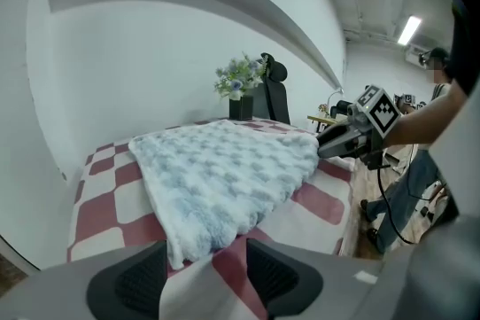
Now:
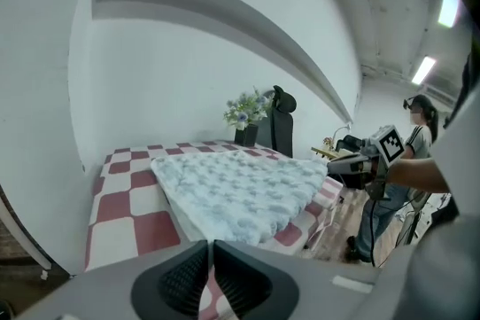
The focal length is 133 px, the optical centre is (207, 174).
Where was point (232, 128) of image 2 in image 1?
[225, 100]
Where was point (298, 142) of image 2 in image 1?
[294, 111]
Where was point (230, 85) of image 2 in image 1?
[215, 57]
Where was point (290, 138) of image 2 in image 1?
[285, 108]
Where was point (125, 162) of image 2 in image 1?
[108, 159]
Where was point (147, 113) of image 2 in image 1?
[127, 100]
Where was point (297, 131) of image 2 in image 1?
[291, 101]
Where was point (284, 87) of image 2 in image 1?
[273, 55]
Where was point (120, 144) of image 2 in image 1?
[103, 141]
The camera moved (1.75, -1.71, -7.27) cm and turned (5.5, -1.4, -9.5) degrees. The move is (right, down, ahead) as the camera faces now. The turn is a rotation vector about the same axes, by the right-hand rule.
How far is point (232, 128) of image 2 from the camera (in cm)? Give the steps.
In image 1: (225, 100)
Lens distortion: too large to triangulate
Depth ≈ 81.9 cm
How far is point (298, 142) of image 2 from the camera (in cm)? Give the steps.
In image 1: (294, 111)
Lens distortion: too large to triangulate
Depth ≈ 136.2 cm
